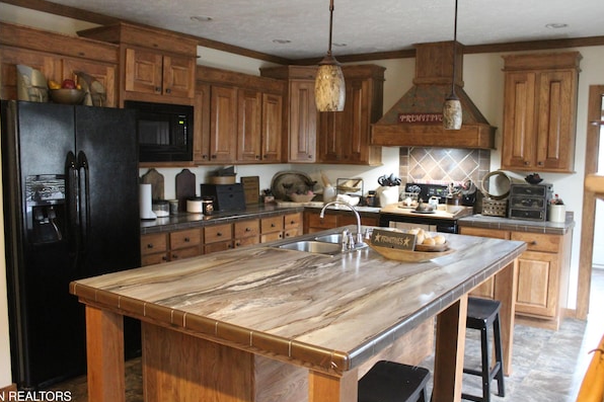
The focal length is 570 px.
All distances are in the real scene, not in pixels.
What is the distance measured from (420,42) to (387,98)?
84cm

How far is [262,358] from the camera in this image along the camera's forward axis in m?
2.41

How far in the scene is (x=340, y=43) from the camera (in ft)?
18.4

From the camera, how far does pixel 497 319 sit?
3.52 m

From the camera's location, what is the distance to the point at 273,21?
4.75 m

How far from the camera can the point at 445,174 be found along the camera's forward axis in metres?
5.88

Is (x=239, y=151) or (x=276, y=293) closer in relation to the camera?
(x=276, y=293)

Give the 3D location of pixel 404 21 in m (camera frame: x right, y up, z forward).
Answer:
(0.83, 1.45, 4.64)

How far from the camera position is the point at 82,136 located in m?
3.73

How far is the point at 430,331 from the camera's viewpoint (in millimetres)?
4201

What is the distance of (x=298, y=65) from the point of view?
662 cm

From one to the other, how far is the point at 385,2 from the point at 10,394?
3546mm

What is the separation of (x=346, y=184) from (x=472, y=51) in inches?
76.0

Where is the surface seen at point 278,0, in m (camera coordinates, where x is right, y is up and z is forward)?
(-0.17, 1.43, 4.07)

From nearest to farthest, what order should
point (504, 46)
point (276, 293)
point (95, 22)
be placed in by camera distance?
point (276, 293), point (95, 22), point (504, 46)

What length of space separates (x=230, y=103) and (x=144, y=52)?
4.03ft

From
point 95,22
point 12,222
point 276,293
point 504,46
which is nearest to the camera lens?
point 276,293

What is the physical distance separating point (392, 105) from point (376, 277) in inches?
145

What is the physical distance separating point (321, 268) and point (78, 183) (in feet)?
5.86

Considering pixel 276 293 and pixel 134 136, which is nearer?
pixel 276 293

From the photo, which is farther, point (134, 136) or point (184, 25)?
point (184, 25)

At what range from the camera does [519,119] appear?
5.21m

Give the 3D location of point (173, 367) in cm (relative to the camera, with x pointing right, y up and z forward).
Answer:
(-59, -76, 262)
